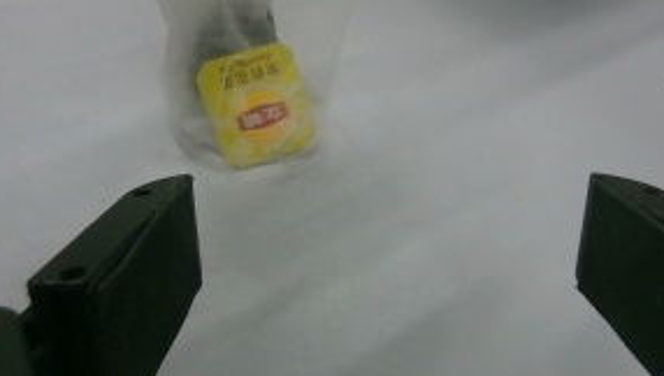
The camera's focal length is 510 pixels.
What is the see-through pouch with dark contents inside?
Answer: A tea bag
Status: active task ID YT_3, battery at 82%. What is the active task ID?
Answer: YT_3
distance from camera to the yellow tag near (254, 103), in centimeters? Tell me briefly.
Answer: Roughly 14.6 centimetres.
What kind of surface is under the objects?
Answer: A plain white surface
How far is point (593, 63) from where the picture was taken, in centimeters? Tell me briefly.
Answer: Looks like 20.1 centimetres.
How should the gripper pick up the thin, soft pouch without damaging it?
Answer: Pinch it gently near an edge and lift slowly so that it doesn't tear.
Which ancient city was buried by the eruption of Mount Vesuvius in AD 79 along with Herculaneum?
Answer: The Roman city of Pompeii was buried by that eruption.
